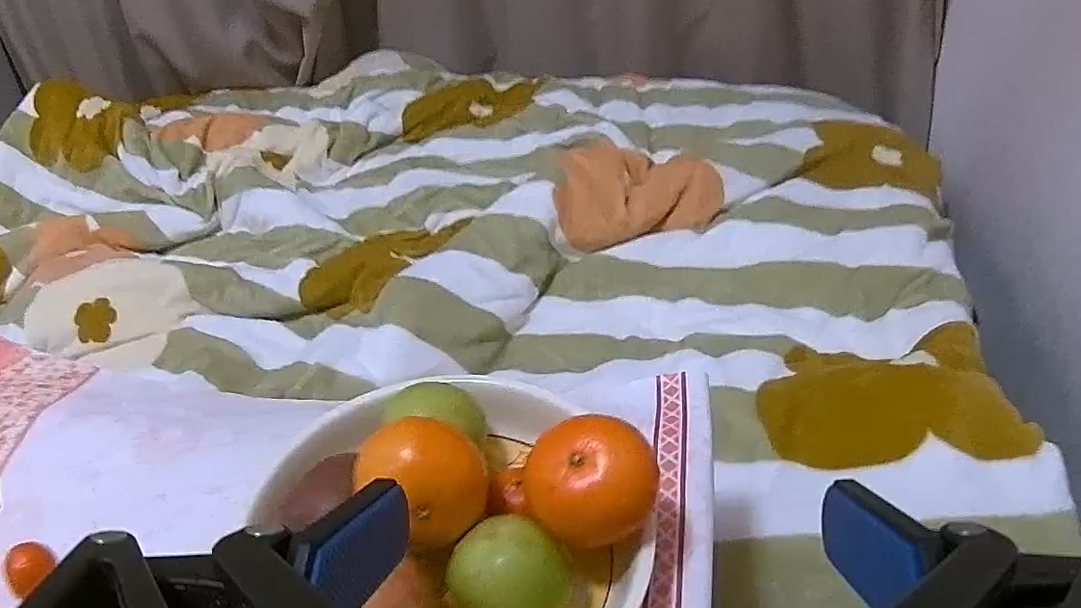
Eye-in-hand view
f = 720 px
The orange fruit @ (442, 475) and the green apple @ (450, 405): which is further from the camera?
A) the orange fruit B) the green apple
B
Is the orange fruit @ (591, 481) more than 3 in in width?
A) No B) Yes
A
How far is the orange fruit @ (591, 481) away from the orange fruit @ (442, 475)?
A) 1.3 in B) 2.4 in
B
